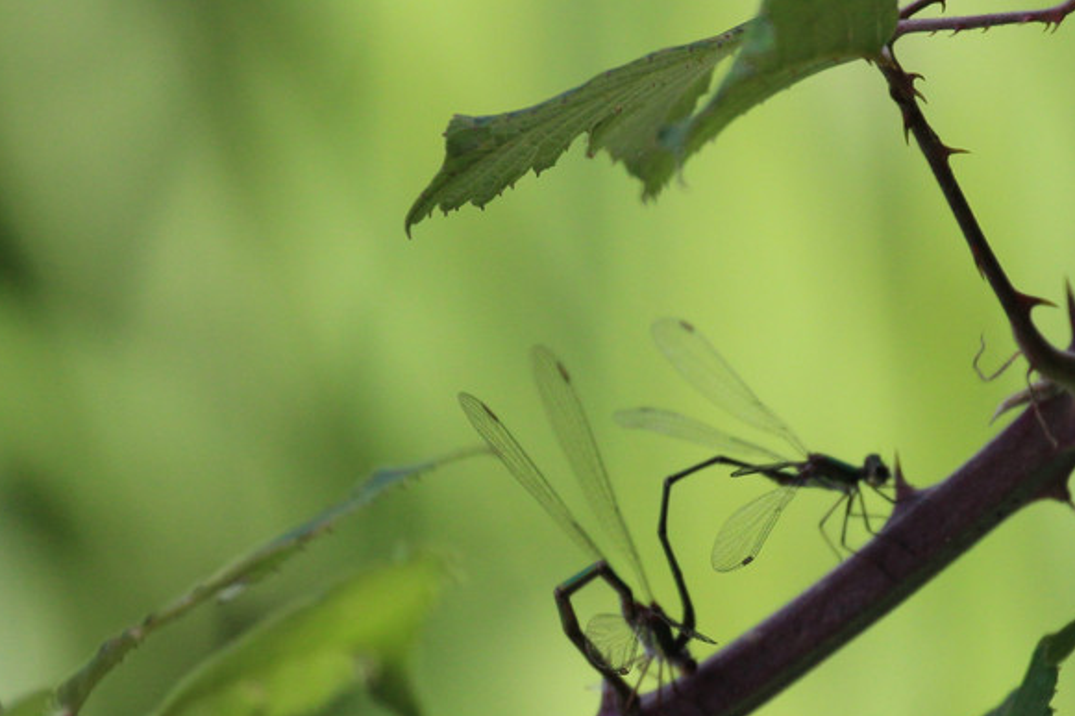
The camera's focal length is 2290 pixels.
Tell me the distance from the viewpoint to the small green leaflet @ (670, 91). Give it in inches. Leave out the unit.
6.4
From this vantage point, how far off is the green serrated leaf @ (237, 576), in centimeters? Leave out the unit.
17.4
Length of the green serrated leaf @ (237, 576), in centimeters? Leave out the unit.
3.7
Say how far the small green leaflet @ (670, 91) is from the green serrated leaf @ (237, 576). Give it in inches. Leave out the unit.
1.9
